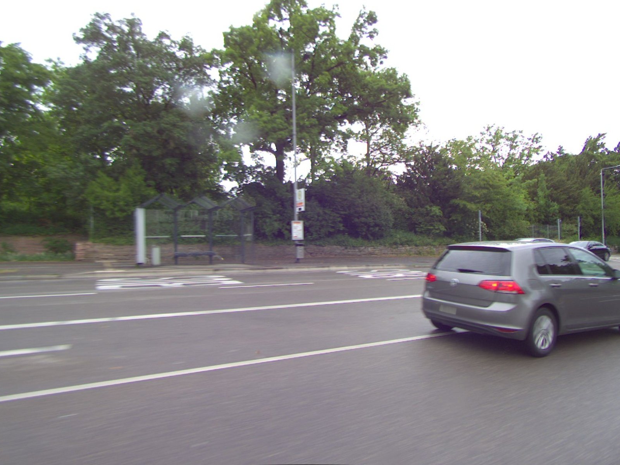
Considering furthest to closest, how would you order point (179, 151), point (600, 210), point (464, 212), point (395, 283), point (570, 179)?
point (570, 179) → point (600, 210) → point (464, 212) → point (179, 151) → point (395, 283)

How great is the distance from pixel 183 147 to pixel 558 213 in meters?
37.5

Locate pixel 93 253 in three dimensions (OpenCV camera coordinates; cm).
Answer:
(-1065, 99, 1876)

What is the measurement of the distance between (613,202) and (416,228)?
22.6m

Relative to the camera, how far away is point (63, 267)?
1405 cm

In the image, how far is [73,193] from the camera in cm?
1897

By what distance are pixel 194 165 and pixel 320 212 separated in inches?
324

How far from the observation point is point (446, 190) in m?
30.5

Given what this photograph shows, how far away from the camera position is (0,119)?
59.6 ft

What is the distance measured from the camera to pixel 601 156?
4250 centimetres

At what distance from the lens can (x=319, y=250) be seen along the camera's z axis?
24.8 metres

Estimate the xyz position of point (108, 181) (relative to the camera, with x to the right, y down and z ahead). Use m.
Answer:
(-10.06, -2.44, 19.06)

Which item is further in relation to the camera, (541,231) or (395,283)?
(541,231)

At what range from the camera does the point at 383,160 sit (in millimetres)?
38017

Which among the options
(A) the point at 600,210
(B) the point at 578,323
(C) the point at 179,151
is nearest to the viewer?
(B) the point at 578,323

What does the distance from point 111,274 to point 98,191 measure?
313 inches

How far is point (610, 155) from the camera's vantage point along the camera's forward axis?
142 feet

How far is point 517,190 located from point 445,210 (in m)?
8.33

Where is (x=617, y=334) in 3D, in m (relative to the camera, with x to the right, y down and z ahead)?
(4.84, 1.54, 6.00)

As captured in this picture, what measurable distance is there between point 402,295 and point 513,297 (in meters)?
1.37

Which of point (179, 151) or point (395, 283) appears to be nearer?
point (395, 283)

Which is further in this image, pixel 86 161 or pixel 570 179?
pixel 570 179

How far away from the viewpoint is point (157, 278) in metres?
12.3
